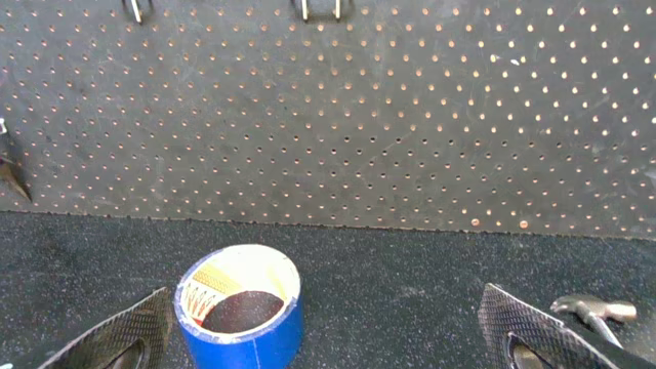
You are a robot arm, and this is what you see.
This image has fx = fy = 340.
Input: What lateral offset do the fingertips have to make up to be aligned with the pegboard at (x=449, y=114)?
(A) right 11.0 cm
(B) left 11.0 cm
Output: (A) right 11.0 cm
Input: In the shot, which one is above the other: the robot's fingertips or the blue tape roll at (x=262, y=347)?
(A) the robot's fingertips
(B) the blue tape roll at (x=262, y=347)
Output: (A) the robot's fingertips
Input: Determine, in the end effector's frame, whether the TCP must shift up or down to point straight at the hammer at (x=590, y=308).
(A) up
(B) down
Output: (B) down
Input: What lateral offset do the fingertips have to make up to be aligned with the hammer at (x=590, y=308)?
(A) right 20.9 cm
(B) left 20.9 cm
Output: (A) right 20.9 cm
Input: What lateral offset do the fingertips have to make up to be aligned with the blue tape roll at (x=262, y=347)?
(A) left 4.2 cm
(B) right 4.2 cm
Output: (A) left 4.2 cm
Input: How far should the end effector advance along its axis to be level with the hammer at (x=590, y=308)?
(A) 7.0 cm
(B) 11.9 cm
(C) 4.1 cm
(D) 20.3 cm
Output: (B) 11.9 cm
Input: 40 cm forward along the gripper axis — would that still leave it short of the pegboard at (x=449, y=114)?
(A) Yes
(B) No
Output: (B) No
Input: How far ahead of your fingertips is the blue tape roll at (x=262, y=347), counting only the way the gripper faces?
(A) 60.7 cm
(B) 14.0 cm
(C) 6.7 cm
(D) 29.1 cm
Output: (C) 6.7 cm
